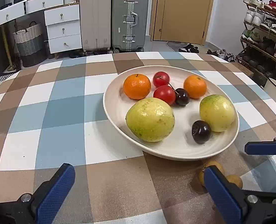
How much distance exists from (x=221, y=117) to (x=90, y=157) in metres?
0.21

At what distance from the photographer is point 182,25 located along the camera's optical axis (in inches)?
111.64

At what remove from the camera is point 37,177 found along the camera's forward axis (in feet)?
0.56

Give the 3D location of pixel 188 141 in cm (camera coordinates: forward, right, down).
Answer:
(23.6, 8.0, 4.7)

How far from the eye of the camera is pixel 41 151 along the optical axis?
0.672ft

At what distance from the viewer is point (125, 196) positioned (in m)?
0.17

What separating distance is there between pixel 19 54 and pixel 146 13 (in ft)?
6.79

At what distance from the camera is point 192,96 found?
1.002 feet

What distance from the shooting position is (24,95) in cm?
31.0

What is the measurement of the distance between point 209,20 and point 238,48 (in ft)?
3.59

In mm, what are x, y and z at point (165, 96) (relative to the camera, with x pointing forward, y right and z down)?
(272, 48, -28)

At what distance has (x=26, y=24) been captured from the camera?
1.75 metres

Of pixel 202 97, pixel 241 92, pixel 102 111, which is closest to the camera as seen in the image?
pixel 102 111

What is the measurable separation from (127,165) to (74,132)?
10.6 centimetres

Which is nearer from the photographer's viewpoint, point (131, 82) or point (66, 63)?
point (131, 82)

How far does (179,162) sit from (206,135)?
2.32 inches

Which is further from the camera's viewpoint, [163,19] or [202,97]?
[163,19]

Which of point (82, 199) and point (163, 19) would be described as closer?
point (82, 199)

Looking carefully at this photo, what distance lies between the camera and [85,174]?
0.612 feet

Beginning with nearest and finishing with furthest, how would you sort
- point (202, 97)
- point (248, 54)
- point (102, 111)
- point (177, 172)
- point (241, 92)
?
point (177, 172) < point (102, 111) < point (202, 97) < point (241, 92) < point (248, 54)

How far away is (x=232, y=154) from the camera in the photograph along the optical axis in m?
0.22

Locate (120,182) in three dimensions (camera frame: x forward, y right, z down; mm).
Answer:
(184, -23, 91)

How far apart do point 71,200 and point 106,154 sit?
0.09 m
